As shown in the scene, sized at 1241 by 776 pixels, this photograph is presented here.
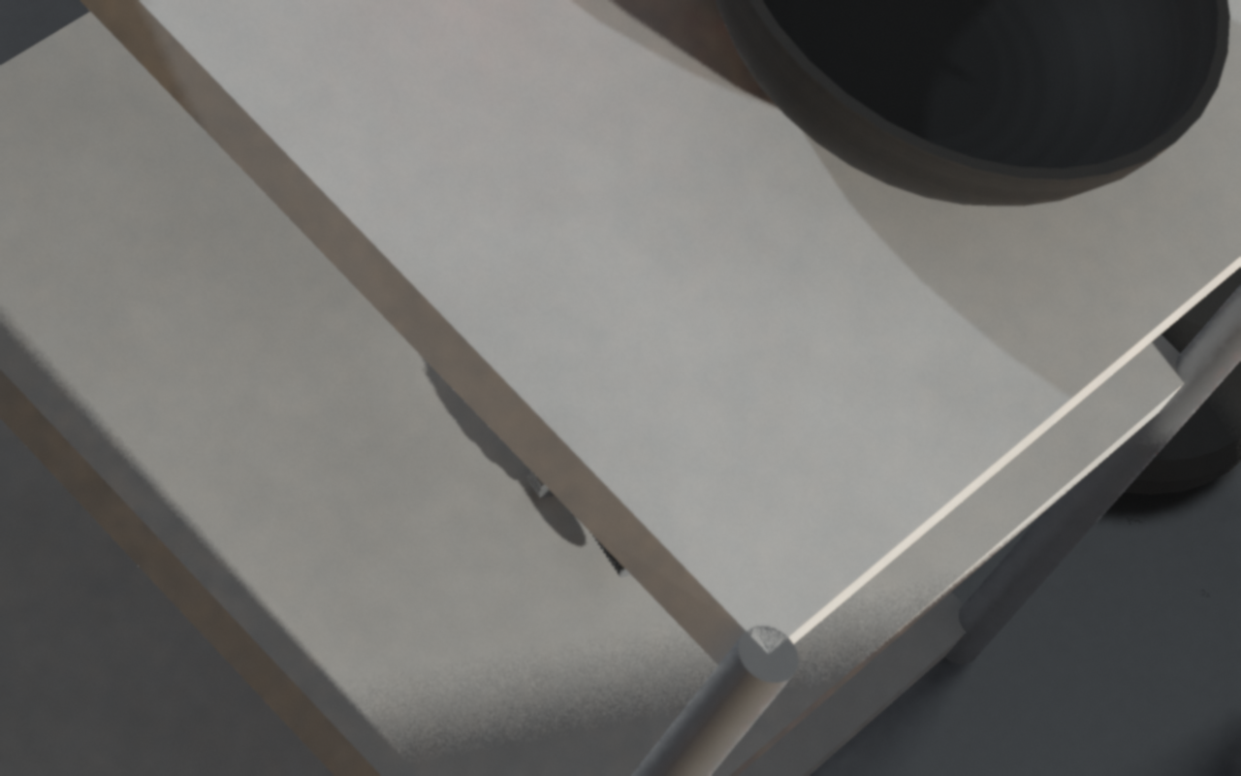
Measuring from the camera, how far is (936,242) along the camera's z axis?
0.98 m

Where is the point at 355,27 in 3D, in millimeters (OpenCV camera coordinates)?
(-59, -80, 948)

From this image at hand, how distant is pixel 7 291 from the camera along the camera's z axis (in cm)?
105.6

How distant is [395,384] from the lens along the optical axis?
3.554 feet

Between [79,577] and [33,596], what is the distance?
0.01m

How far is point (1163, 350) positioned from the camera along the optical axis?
1182 mm

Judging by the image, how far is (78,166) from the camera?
1084mm

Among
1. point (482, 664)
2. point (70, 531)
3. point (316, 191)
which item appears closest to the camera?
point (316, 191)

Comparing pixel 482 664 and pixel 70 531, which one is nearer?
pixel 482 664

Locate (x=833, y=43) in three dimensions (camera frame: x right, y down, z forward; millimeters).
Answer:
(49, -80, 991)

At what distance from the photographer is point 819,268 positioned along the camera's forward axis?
959 mm

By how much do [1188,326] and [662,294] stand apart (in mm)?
482

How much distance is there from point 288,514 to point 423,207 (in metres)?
0.15

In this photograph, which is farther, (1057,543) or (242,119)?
(1057,543)

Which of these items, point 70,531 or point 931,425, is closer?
point 931,425

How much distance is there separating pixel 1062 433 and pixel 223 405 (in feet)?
0.78

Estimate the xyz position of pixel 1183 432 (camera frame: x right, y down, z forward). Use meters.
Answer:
(0.180, 0.014, 1.363)

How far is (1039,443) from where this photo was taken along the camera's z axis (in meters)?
1.15

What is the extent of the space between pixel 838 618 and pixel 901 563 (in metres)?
0.03

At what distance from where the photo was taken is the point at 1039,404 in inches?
37.84

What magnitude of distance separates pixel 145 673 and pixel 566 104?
293 mm

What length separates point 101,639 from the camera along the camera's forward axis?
118.4 cm

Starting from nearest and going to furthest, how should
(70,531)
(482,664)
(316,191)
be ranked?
(316,191)
(482,664)
(70,531)
